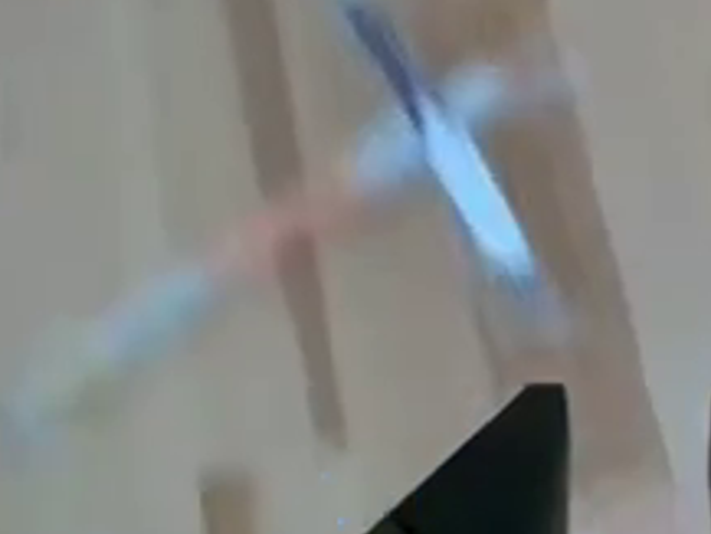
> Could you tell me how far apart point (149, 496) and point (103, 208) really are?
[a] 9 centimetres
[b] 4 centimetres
[a]
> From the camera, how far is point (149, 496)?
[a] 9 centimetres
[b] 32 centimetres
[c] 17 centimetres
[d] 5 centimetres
[b]
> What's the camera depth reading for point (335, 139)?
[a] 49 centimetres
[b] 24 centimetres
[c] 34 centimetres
[c]
